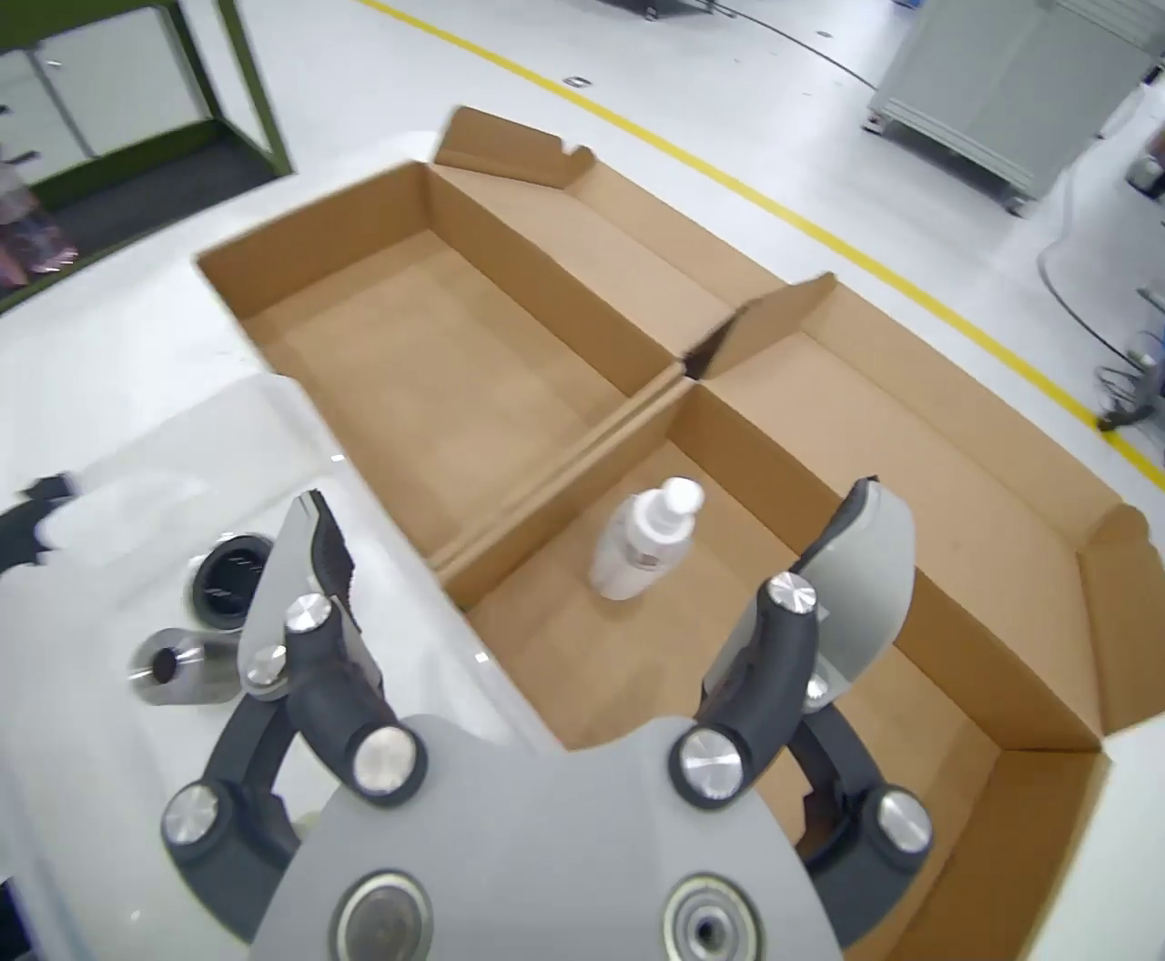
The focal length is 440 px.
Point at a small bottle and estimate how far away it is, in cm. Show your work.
Location: (644, 539)
Endpoints: (614, 515), (679, 560)
Size in the image = sqrt((679 - 614)^2 + (560 - 515)^2) = 79 px
Actual size: about 3.8 cm
Depth = focal length * actual size / size in the image = 440 * 3.8 / 79 = 21.2 cm
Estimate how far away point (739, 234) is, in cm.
155.8
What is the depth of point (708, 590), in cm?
29.5
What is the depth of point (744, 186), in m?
1.751
